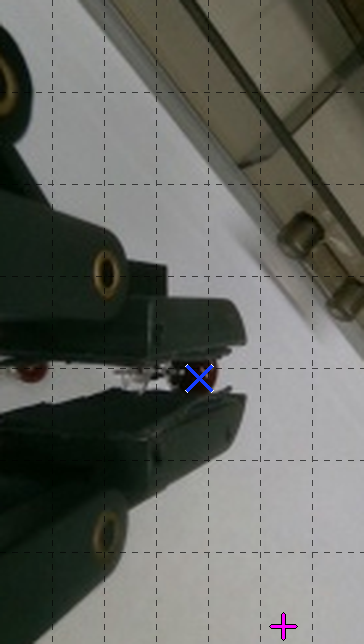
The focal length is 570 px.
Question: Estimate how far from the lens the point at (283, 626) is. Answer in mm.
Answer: Approximately 184mm.

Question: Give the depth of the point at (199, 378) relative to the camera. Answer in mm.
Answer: Approximately 95mm.

